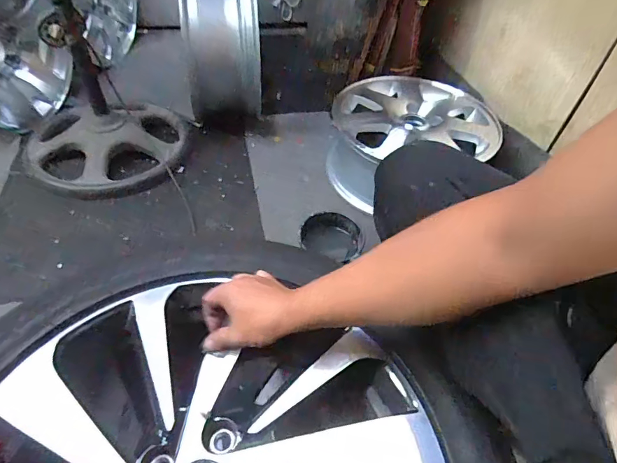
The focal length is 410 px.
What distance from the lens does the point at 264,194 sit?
1052mm

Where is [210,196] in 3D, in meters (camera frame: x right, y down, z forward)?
(-0.243, -0.086, 1.020)

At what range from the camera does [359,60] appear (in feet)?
3.962

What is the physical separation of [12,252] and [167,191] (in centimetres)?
34.4

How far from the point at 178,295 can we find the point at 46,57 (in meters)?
1.026

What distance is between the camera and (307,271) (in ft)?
1.974

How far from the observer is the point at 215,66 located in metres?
1.118

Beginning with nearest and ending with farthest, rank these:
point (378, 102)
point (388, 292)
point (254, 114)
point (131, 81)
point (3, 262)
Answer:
point (388, 292)
point (3, 262)
point (378, 102)
point (254, 114)
point (131, 81)

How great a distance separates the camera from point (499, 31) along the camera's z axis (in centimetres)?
113.1

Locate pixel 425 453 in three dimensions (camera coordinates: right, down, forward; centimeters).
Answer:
(12.8, 24.2, 44.6)

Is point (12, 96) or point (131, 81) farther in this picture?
point (131, 81)

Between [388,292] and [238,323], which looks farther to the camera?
[238,323]

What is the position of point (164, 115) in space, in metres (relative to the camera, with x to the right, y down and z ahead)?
(-0.434, -0.348, 1.229)

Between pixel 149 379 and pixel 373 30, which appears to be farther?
pixel 373 30

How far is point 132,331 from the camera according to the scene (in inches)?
21.17

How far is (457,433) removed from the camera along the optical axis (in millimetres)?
447

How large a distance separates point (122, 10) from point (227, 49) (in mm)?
566

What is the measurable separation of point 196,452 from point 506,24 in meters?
1.237

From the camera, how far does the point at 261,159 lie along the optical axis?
44.87 inches

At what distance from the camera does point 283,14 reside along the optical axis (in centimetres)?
168.9

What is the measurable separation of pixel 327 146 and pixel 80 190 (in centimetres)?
67.0

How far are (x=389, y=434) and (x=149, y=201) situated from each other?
768mm

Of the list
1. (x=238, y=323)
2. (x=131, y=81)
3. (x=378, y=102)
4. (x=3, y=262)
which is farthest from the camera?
(x=131, y=81)
